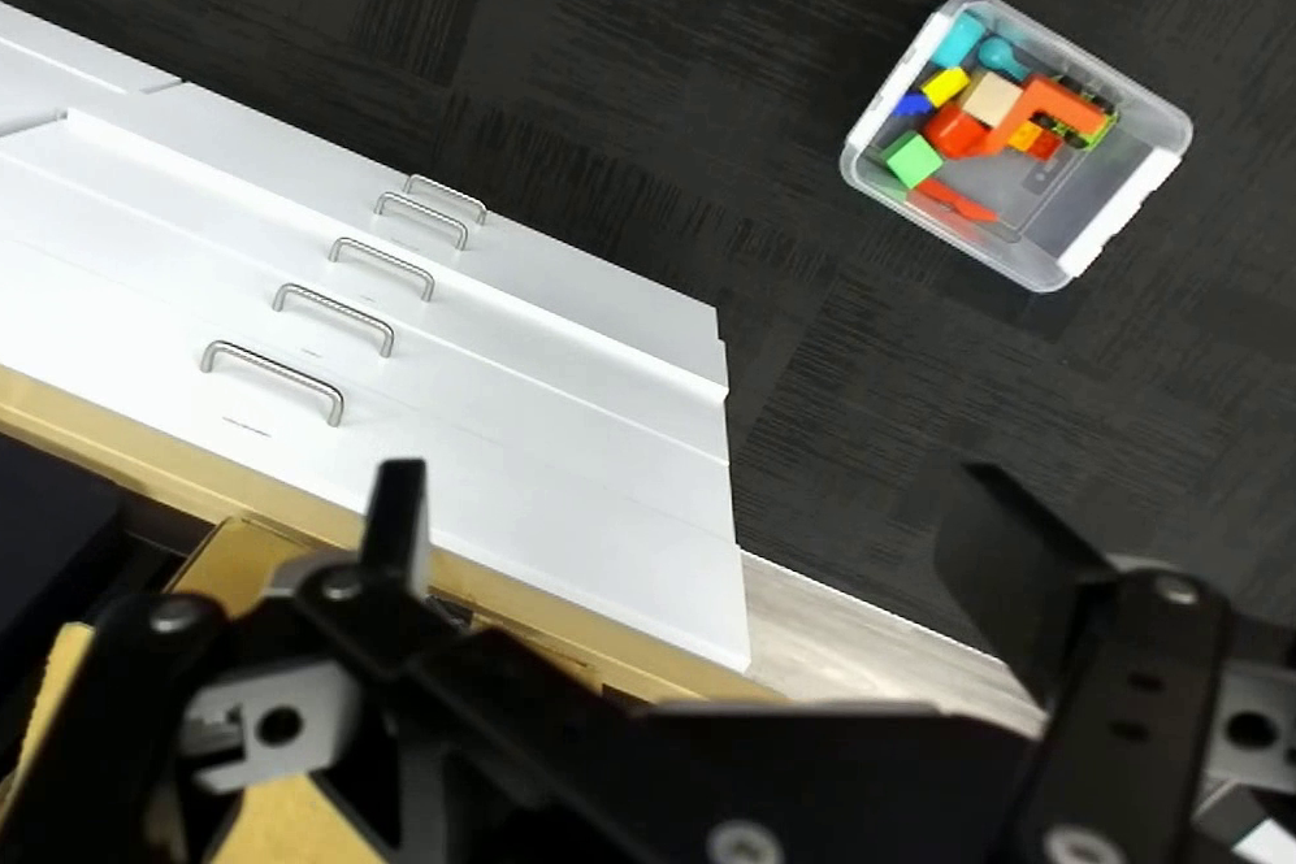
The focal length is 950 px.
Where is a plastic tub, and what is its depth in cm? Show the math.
Location: (1066, 199)
Opposite edges: (892, 72), (1131, 216)
Span in the image = sqrt((1131 - 892)^2 + (216 - 72)^2) = 279 px
Actual span ≈ 34.7 cm
Depth = focal length * actual span / span in the image = 950 * 34.7 / 279 = 118.2 cm
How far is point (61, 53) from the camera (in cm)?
121.6
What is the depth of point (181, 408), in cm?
66.6
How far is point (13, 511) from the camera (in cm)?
52.4
